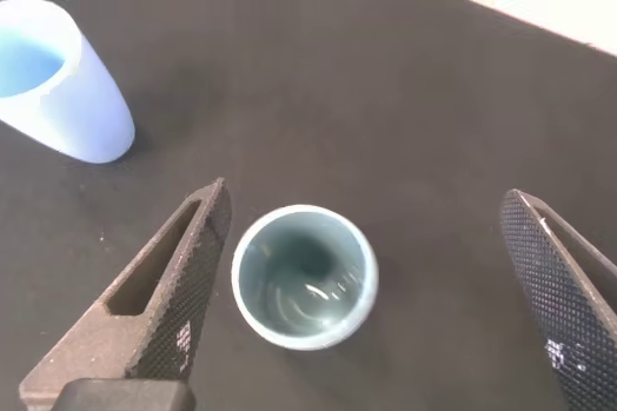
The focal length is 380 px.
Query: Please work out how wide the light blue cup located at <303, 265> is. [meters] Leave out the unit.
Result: 0.07
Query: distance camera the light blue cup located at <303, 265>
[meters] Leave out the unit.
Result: 0.29
